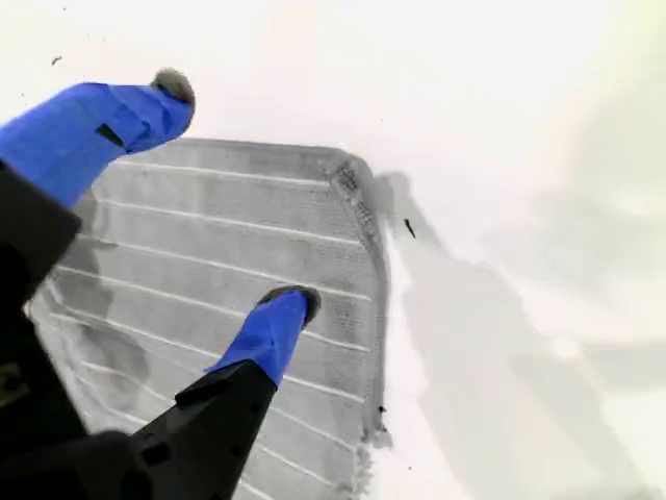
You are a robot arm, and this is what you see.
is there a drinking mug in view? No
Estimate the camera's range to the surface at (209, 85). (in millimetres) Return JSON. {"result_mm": 225}
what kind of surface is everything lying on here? A plain white surface
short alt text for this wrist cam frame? Gripper over a grey striped cloth
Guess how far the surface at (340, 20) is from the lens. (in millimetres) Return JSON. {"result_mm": 188}
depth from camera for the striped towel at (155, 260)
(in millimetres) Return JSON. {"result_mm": 269}
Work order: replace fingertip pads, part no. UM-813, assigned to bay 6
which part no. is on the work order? UM-813
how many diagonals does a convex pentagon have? A convex pentagon has five diagonals.
